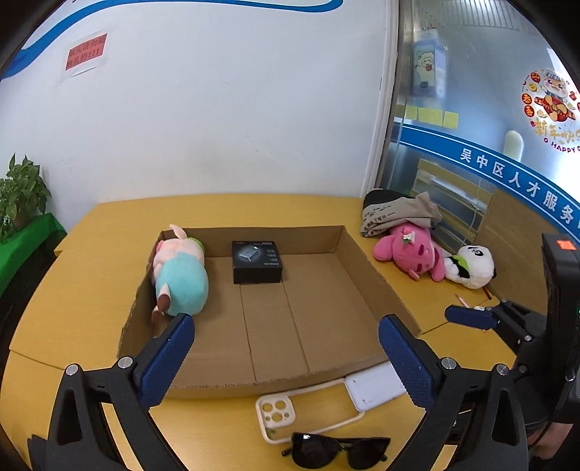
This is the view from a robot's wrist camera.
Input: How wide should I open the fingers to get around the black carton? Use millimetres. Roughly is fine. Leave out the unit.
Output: 101
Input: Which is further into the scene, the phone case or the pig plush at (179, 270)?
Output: pig plush
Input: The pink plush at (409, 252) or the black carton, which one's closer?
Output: black carton
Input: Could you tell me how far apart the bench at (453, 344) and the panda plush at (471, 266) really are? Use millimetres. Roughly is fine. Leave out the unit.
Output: 280
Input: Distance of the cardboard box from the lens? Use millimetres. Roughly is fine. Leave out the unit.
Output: 302
